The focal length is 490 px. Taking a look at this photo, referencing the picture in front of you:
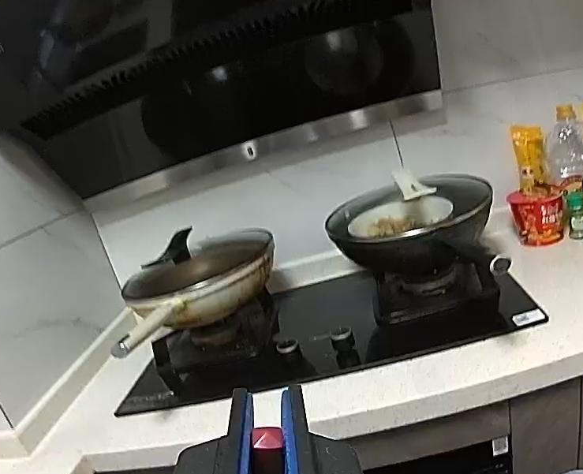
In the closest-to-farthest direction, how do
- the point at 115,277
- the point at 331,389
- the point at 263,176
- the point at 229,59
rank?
the point at 331,389
the point at 229,59
the point at 263,176
the point at 115,277

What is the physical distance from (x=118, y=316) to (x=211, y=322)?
1.467 feet

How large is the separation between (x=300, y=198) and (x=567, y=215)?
62.7 cm

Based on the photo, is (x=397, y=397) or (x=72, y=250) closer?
(x=397, y=397)

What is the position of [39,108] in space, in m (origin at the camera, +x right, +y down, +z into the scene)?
(-0.480, -0.259, 0.834)

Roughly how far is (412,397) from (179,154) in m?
0.74

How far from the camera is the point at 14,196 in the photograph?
0.92 meters

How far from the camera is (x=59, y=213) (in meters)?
1.08

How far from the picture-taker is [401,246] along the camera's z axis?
31.15 inches

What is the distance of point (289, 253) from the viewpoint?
1.21m

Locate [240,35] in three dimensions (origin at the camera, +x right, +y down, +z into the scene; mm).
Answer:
(-92, -378, 857)

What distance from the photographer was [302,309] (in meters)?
1.03

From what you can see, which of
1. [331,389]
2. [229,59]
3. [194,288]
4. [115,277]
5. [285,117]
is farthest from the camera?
[115,277]

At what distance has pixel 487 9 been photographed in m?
1.02

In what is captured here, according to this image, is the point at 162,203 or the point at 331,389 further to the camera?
the point at 162,203

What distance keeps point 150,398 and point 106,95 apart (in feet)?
2.00

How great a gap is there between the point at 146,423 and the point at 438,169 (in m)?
0.85

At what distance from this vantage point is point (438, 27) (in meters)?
1.04

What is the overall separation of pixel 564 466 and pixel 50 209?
3.869ft

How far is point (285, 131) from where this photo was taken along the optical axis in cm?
106.2

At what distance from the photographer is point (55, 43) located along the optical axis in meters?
0.76

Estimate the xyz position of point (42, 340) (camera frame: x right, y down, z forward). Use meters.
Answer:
(-0.509, 0.203, 0.889)

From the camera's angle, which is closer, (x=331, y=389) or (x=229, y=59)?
(x=331, y=389)
